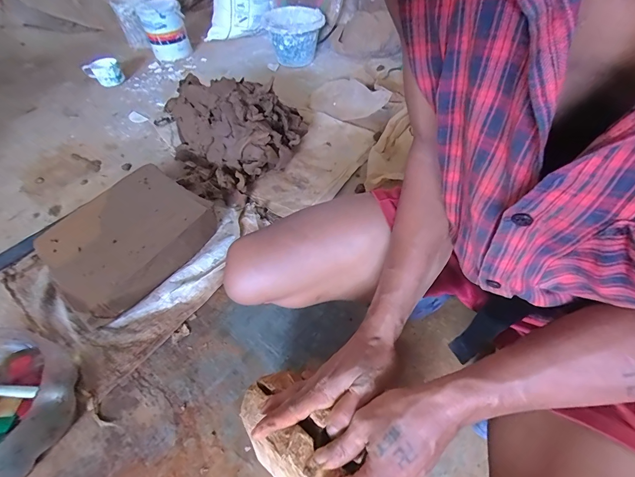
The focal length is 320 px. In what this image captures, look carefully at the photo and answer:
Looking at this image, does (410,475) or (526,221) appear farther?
(410,475)

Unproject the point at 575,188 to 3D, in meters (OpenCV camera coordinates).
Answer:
(0.148, -0.029, 0.182)

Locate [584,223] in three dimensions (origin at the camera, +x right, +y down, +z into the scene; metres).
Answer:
(0.169, -0.010, 0.201)

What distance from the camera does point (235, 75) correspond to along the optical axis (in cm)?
130.6

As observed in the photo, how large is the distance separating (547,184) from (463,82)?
0.096 m

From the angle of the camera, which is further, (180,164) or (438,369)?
(180,164)

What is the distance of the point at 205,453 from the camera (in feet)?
1.769

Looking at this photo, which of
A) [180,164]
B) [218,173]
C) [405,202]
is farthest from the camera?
[180,164]

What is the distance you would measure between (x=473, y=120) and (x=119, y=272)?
676 mm

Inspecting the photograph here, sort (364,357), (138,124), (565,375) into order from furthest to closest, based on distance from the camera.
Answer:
(138,124) → (364,357) → (565,375)

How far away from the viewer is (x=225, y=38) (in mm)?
1487

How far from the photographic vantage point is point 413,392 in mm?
294

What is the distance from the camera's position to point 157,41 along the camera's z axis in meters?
1.353

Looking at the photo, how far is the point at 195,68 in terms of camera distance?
139.0cm

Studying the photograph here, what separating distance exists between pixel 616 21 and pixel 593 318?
22.4cm

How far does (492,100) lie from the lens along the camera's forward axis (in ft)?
0.700

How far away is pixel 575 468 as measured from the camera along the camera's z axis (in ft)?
0.952

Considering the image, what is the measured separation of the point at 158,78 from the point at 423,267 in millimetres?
1421

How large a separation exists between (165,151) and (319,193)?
535 mm

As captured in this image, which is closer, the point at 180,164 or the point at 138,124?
the point at 180,164

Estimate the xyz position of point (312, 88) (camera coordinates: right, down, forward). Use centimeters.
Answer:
(-1.9, -57.8, 123.3)

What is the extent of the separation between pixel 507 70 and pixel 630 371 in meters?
0.243

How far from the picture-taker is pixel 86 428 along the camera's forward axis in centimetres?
56.8
